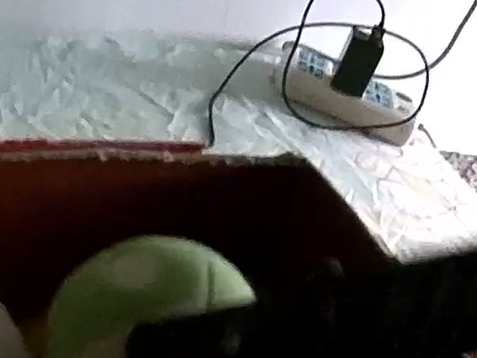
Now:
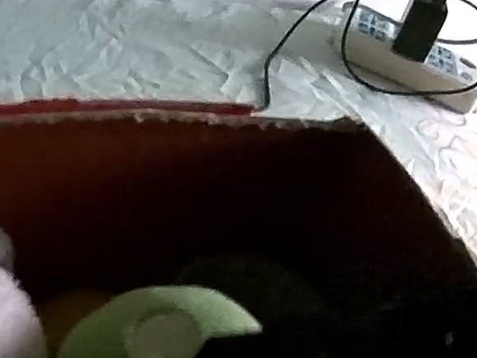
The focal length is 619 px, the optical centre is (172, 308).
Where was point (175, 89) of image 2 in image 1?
[125, 130]
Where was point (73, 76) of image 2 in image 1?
[28, 117]
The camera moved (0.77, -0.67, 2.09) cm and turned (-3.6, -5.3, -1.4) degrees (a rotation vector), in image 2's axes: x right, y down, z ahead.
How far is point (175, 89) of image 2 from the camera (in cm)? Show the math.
Match in image 1: (125, 130)
Lens distortion: too large to triangulate
Depth ~ 46.7 cm
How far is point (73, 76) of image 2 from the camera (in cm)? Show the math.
Match in image 1: (28, 117)
Lens distortion: too large to triangulate
Depth ~ 44.9 cm
